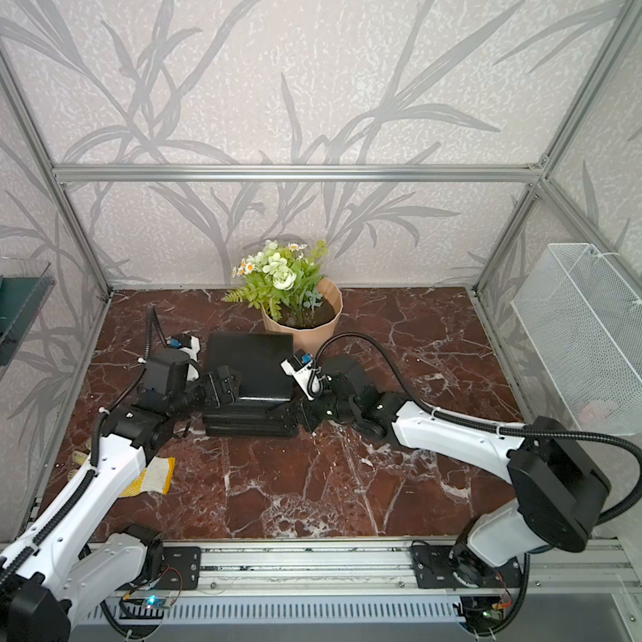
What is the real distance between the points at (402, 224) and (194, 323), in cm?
65.6
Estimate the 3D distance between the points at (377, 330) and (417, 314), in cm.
14.5
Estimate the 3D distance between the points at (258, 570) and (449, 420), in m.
0.487
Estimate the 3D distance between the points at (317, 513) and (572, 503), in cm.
49.0
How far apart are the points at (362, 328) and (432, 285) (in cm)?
31.1
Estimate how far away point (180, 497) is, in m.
0.839
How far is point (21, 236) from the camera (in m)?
0.883
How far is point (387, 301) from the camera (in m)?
1.201
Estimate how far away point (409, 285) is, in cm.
125.8
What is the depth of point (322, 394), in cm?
74.1
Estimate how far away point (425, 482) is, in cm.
85.8
